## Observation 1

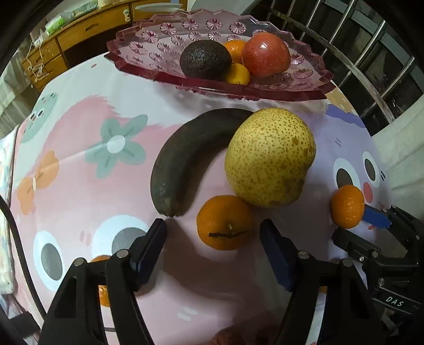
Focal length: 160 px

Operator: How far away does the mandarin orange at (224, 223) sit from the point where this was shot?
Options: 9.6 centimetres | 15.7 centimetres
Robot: 9.6 centimetres
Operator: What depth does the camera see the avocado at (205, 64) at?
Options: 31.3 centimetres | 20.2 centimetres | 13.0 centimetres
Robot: 13.0 centimetres
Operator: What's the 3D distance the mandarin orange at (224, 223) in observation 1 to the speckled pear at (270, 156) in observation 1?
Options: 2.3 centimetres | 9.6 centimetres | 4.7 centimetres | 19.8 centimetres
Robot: 4.7 centimetres
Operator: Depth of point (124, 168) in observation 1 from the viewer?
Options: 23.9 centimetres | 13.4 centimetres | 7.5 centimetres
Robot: 13.4 centimetres
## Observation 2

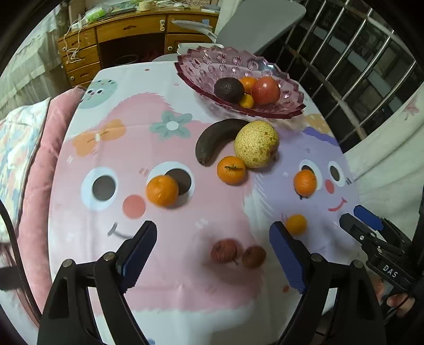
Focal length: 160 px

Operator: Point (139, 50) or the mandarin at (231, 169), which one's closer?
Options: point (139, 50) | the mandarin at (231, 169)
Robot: the mandarin at (231, 169)
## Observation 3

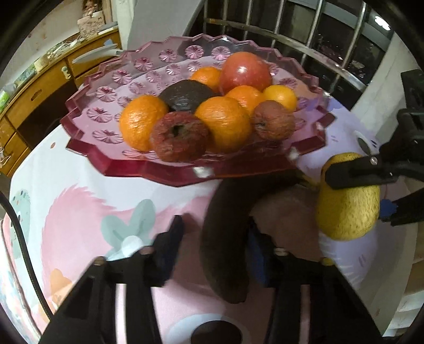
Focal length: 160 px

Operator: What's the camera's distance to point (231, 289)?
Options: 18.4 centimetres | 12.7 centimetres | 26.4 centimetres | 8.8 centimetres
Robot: 8.8 centimetres
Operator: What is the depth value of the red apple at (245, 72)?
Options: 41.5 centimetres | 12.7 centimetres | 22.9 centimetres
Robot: 12.7 centimetres
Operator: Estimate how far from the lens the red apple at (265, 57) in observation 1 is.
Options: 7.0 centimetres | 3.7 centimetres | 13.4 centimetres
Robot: 13.4 centimetres
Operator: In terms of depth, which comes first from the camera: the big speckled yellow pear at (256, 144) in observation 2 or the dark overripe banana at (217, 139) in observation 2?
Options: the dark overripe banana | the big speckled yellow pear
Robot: the big speckled yellow pear
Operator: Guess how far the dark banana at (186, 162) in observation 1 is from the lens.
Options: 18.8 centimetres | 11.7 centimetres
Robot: 11.7 centimetres
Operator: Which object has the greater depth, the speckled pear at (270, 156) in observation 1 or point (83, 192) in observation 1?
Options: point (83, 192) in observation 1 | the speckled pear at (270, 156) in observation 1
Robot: point (83, 192) in observation 1
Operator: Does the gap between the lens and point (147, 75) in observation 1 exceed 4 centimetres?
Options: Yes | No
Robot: Yes
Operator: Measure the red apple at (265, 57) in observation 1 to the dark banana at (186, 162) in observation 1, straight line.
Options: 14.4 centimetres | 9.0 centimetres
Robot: 14.4 centimetres
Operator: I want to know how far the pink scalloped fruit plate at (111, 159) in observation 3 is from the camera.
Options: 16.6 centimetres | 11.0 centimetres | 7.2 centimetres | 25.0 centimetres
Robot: 7.2 centimetres
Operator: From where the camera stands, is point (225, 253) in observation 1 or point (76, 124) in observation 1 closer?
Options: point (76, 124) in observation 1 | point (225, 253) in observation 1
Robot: point (225, 253) in observation 1
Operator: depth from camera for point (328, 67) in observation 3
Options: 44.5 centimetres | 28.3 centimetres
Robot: 28.3 centimetres
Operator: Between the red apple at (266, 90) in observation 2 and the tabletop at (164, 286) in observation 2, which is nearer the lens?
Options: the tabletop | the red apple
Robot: the tabletop
